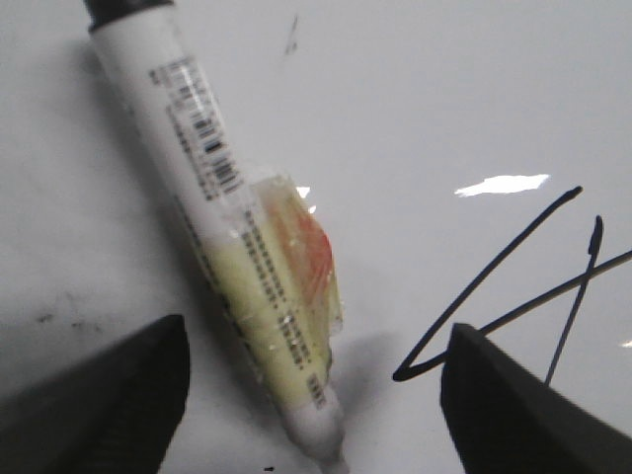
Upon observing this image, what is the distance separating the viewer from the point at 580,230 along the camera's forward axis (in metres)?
0.145

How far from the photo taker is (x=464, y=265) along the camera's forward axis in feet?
0.441

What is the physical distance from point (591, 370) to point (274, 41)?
14.6 centimetres

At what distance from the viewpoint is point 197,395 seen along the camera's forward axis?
117 millimetres

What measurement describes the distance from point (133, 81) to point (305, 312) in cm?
5.4

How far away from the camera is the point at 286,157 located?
0.359 feet

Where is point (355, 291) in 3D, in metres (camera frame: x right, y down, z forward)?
(0.010, 0.019, 0.125)

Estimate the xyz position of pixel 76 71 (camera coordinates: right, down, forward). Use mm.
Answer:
(-44, -27, 91)

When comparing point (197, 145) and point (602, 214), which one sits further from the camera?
point (602, 214)

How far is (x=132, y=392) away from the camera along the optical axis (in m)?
0.084

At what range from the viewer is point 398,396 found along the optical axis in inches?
5.43

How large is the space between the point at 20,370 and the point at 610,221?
0.160m

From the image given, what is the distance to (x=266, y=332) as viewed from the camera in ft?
0.311

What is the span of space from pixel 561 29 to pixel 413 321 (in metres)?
0.085

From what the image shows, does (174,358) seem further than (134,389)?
Yes

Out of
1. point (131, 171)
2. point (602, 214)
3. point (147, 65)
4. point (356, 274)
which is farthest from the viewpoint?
point (602, 214)

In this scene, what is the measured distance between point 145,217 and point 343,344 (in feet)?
0.195

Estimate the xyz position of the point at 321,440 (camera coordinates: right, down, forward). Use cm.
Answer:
(0.1, 4.9, 10.7)

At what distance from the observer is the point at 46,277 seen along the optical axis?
0.099 meters

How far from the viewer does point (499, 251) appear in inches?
5.40

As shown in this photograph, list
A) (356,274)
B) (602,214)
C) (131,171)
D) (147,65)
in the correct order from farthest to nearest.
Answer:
(602,214) → (356,274) → (131,171) → (147,65)

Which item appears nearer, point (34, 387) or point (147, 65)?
point (147, 65)

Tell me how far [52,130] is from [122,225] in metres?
0.022
